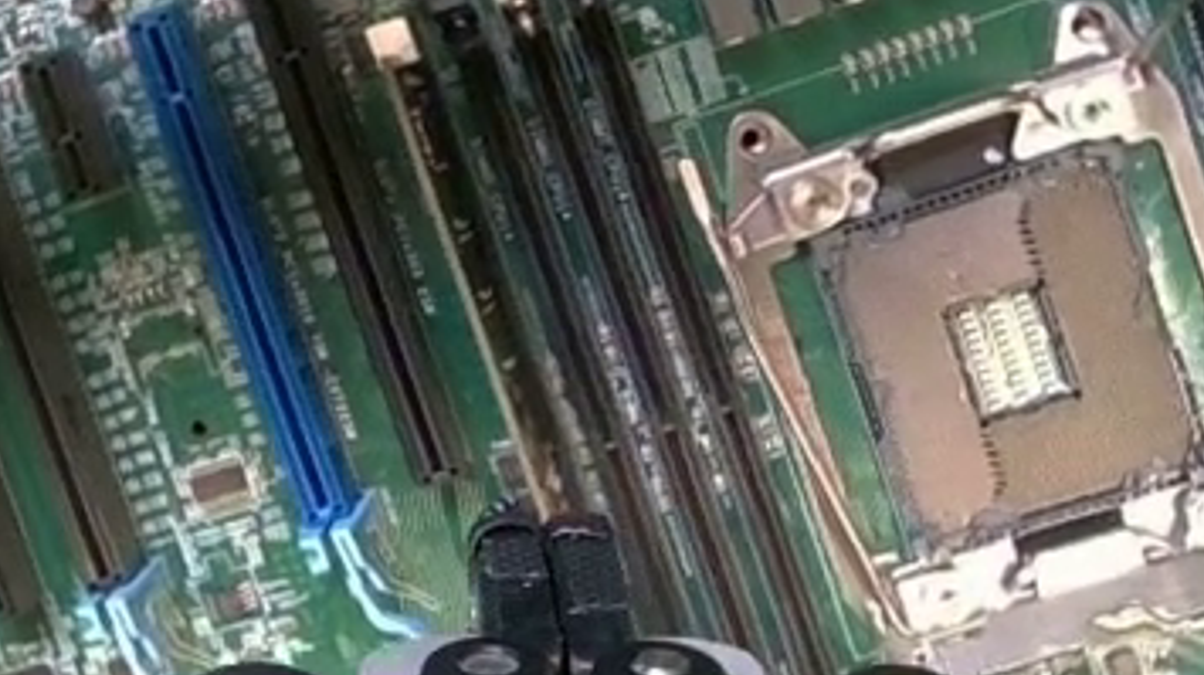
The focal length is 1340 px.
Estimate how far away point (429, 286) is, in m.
0.228
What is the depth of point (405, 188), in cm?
22.8
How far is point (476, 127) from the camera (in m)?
0.224
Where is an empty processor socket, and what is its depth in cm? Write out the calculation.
Pixel: (1015, 347)
Edges: (957, 192), (1067, 521)
Size in pixels = √((1067 - 957)² + (521 - 192)²) = 347 px
Physical size ≈ 5.7 cm
Distance = focal length · physical size / size in pixels = 1340 · 5.7 / 347 = 22.0 cm
